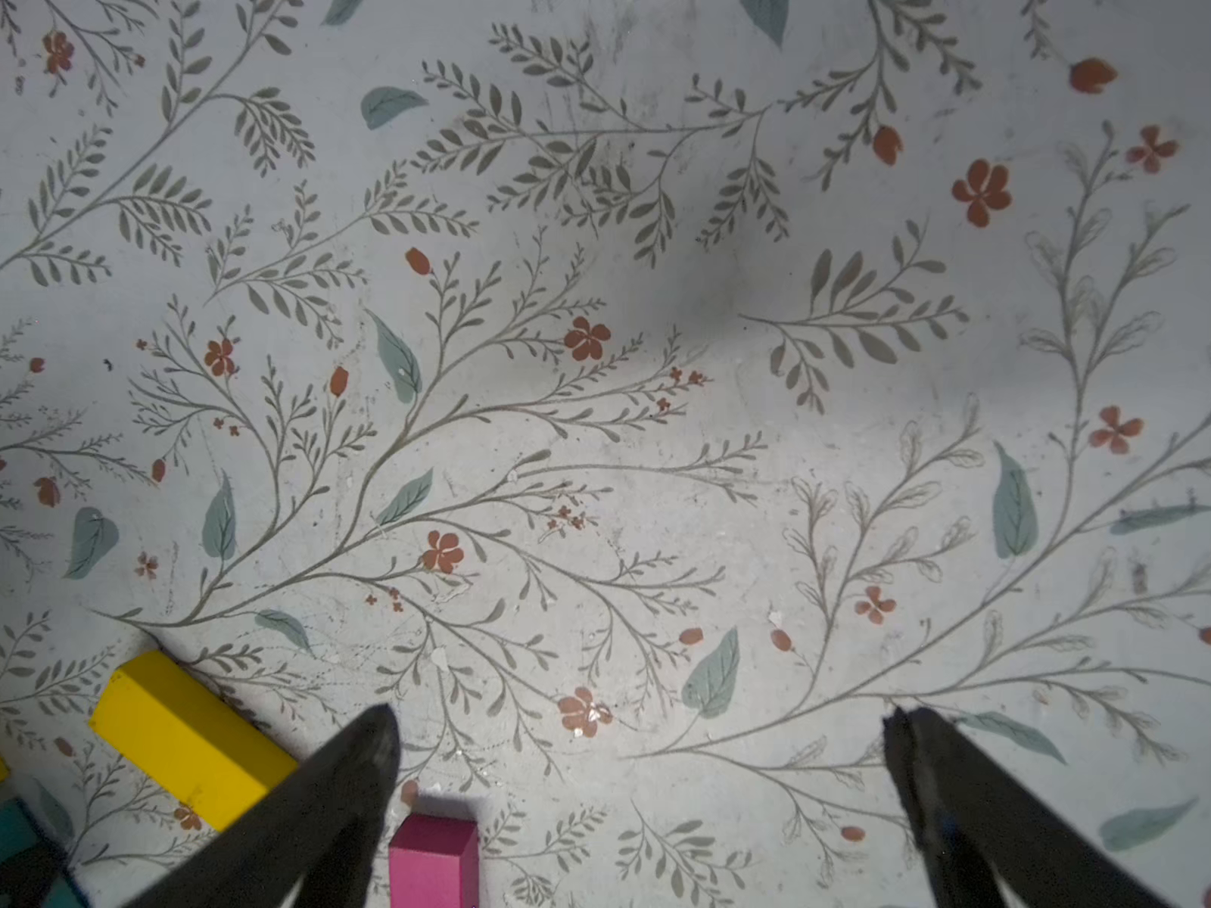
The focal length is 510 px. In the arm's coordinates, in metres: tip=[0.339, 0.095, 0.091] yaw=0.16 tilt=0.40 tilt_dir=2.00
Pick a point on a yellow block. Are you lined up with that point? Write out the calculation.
Yellow block: at (174, 729)
Spot straight below the gripper: (685, 581)
Gap right in the image ≈ -0.188 m
Gap up in the image ≈ -0.057 m
Image right, in the arm's axes = (cos(yaw), sin(yaw)) = (cos(0.16), sin(0.16)) = (0.987, 0.159)
Image up, in the arm's axes = (-sin(yaw), cos(yaw)) = (-0.159, 0.987)
Move = gap right × image right + gap up × image up = -0.188 × (0.987, 0.159) + (-0.057) × (-0.159, 0.987) = (-0.176, -0.086) m
New position = tip + move = (0.339, 0.095) + (-0.176, -0.086) = (0.163, 0.009) m
Distance to move = √((-0.176)² + (-0.086)²) = 0.196 m
Lined up (within 0.02 m)? 0.196 ≥ 0.02, so no
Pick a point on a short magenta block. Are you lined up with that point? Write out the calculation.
Short magenta block: at (437, 846)
Spot straight below the gripper: (685, 581)
Gap right in the image ≈ -0.090 m
Gap up in the image ≈ -0.095 m
Image right, in the arm's axes = (cos(yaw), sin(yaw)) = (cos(0.16), sin(0.16)) = (0.987, 0.159)
Image up, in the arm's axes = (-sin(yaw), cos(yaw)) = (-0.159, 0.987)
Move = gap right × image right + gap up × image up = -0.090 × (0.987, 0.159) + (-0.095) × (-0.159, 0.987) = (-0.074, -0.108) m
New position = tip + move = (0.339, 0.095) + (-0.074, -0.108) = (0.265, -0.013) m
Distance to move = √((-0.074)² + (-0.108)²) = 0.131 m
Lined up (within 0.02 m)? 0.131 ≥ 0.02, so no
